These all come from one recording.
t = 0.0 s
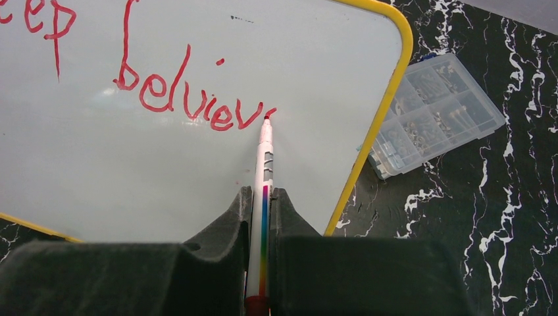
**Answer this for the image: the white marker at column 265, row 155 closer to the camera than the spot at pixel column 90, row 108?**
yes

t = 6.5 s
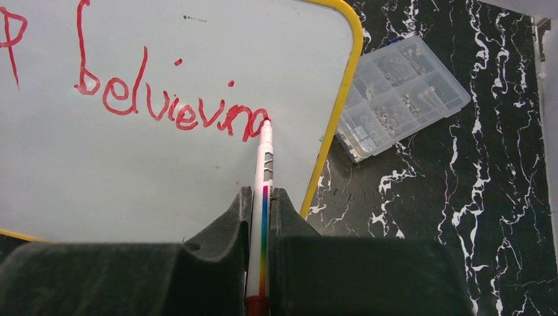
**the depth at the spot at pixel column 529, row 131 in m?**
0.453

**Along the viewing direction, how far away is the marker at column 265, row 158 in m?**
0.161

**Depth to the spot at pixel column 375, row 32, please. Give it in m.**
0.495

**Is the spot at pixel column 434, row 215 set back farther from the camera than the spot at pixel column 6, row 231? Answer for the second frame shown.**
yes

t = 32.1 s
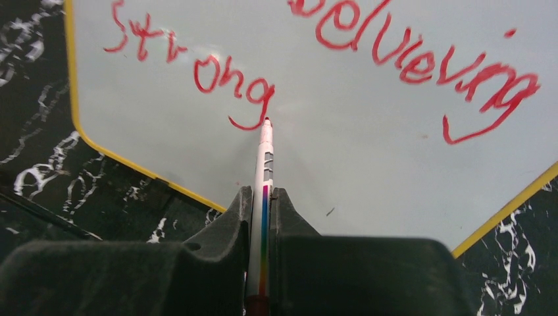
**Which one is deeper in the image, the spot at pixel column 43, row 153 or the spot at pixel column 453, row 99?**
spot at pixel column 43, row 153

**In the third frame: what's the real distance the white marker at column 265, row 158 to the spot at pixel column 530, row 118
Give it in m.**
0.154

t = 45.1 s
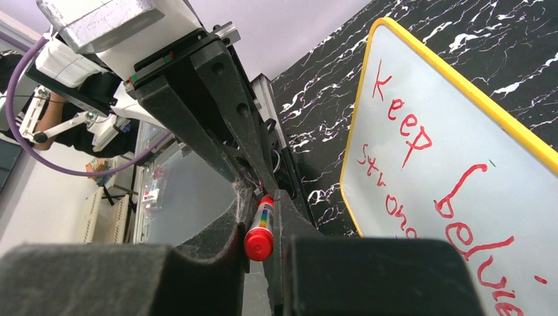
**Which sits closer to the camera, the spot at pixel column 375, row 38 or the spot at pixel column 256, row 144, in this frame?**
spot at pixel column 256, row 144

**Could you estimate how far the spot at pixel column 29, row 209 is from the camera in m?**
1.967

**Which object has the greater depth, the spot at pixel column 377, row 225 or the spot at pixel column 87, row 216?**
spot at pixel column 87, row 216

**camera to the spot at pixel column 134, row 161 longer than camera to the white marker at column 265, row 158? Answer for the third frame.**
yes

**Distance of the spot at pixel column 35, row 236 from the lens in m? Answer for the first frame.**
0.314

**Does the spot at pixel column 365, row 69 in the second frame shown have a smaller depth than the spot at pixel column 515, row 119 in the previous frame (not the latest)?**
no

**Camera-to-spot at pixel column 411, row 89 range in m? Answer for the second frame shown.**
0.404

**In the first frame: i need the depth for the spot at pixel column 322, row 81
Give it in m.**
0.177

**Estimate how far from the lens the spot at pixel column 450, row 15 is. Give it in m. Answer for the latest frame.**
0.500

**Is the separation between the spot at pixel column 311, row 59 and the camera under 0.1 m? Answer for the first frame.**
no

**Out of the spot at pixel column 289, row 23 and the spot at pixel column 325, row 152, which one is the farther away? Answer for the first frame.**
spot at pixel column 325, row 152

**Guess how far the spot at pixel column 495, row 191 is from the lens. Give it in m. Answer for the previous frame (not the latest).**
0.189

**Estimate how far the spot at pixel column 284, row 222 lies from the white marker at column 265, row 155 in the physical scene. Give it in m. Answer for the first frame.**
0.074

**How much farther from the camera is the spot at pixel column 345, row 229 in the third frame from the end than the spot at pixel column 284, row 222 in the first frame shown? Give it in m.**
0.267

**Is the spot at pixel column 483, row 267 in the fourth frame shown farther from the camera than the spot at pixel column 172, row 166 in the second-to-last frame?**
no

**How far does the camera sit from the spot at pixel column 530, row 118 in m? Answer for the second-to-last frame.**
0.162

